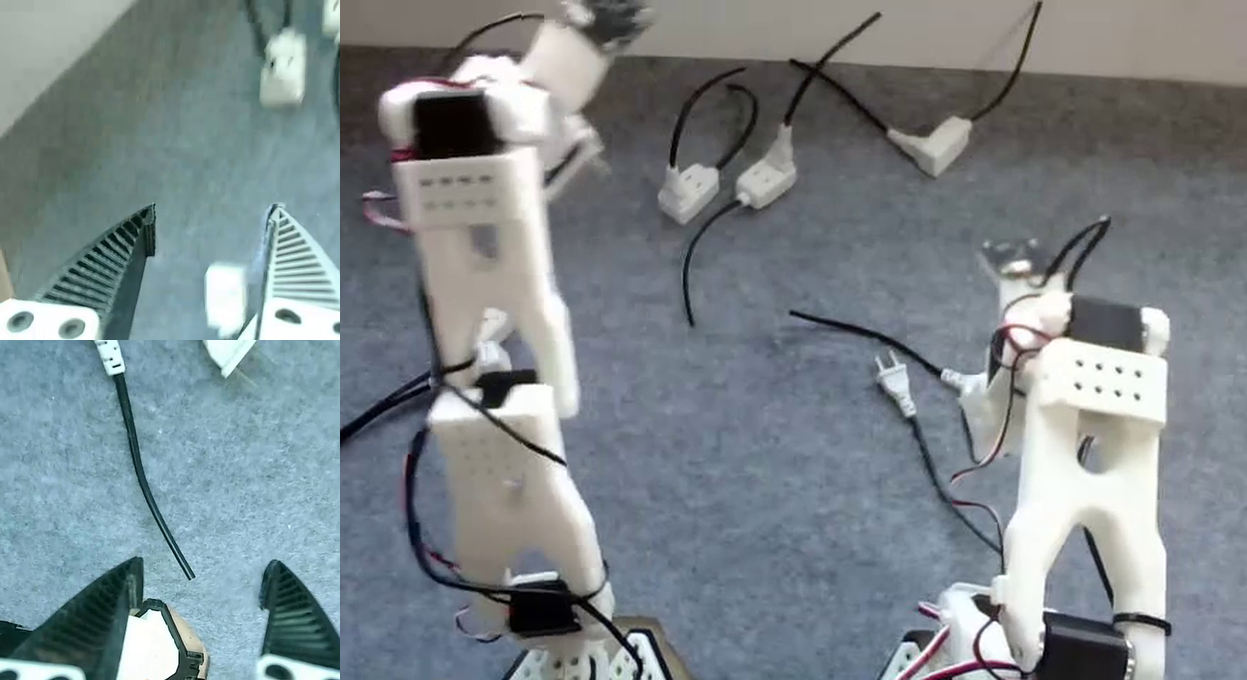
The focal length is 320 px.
Need to know if the point at x=70, y=516 is further from the camera than the point at x=220, y=386.
Answer:
yes
Which is nearer in depth, the point at x=161, y=441 or the point at x=16, y=576? Answer in a sentence.
Answer:
Of the point at x=161, y=441 and the point at x=16, y=576, the lower depth value goes to the point at x=161, y=441.
Work out how far the point at x=16, y=576 is from the point at x=165, y=464. Use centimeters. Answer in a sentence.
Answer:
A string stretched from the point at x=16, y=576 to the point at x=165, y=464 would measure 14 centimeters.
What is the distance between the camera and the point at x=249, y=495 in centimeters? Answer in a sentence.
Answer:
From the lens, the point at x=249, y=495 is about 19 centimeters away.
Compute the depth of the point at x=271, y=452 in camera coordinates. Use centimeters. Answer in a sentence.
Answer:
The distance from the camera to the point at x=271, y=452 is 18 centimeters.
